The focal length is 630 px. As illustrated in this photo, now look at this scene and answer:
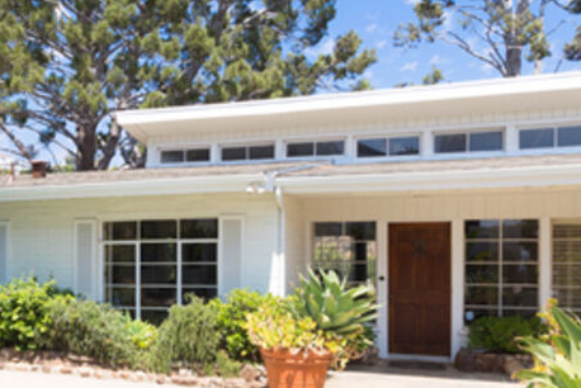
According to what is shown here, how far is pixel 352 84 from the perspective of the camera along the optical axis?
893 inches

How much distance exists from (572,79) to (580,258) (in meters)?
2.94

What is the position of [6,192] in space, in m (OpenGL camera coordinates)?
(-4.44, 0.06, -9.33)

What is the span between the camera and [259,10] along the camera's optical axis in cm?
2223

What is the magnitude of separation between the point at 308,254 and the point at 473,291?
2628 millimetres

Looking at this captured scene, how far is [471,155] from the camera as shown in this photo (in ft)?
39.6

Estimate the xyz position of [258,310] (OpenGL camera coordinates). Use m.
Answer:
(-0.43, -1.47, -7.91)

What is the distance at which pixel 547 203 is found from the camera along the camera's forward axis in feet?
34.6

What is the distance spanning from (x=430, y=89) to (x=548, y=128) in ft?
7.33

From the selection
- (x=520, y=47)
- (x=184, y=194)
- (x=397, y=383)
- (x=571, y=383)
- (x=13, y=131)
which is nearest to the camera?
(x=571, y=383)

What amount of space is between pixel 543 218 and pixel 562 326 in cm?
712

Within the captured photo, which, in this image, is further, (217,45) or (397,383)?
(217,45)

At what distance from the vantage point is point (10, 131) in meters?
18.4

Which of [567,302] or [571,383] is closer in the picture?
[571,383]

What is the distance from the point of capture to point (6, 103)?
17453mm

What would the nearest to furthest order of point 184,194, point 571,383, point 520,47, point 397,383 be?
point 571,383
point 397,383
point 184,194
point 520,47

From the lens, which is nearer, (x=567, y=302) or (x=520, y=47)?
(x=567, y=302)

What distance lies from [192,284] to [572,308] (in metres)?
5.83

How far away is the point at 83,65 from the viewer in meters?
18.2

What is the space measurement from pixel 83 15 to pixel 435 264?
1353 cm

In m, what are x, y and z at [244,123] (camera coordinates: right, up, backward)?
(-1.00, 1.37, -12.88)

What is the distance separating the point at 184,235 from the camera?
9.81 m

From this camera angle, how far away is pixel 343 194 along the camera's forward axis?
1050 cm
